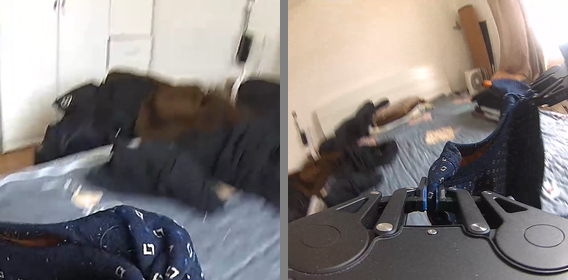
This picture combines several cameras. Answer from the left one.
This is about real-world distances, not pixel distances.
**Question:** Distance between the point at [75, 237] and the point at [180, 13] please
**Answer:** 2.55 m

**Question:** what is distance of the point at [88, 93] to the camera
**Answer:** 1.62 m

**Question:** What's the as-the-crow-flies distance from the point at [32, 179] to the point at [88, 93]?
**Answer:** 0.77 m

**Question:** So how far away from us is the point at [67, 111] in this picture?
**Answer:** 1.59 m

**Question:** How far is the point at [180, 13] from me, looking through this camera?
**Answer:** 2.51 m

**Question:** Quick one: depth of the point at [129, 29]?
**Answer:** 2.58 m

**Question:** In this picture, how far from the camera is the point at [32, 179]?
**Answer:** 0.92 m

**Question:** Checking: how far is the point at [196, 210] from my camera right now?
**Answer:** 0.81 m

